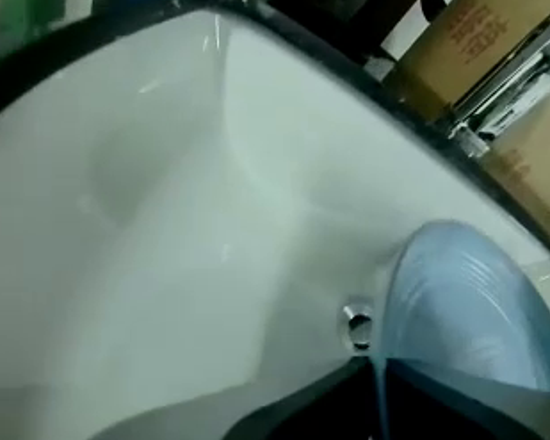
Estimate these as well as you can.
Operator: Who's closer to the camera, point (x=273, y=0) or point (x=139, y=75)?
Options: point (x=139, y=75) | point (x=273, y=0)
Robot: point (x=139, y=75)
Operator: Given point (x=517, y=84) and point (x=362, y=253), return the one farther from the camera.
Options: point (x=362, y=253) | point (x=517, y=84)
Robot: point (x=362, y=253)
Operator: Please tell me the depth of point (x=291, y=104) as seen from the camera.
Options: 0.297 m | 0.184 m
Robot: 0.184 m
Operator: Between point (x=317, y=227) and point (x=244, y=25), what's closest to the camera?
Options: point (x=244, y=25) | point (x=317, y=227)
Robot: point (x=244, y=25)
